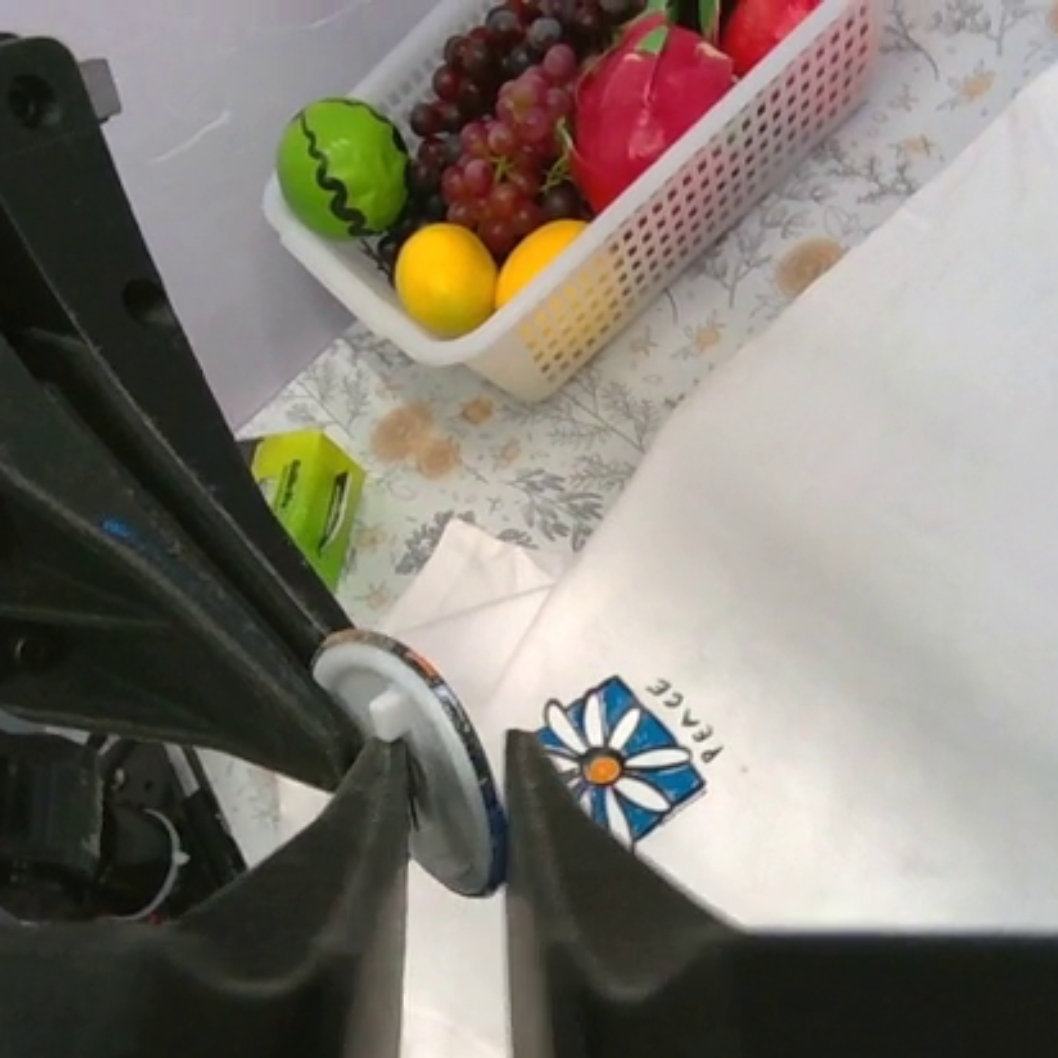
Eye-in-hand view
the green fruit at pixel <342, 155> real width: 7.6 cm.
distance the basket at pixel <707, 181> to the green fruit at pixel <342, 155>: 21.1 cm.
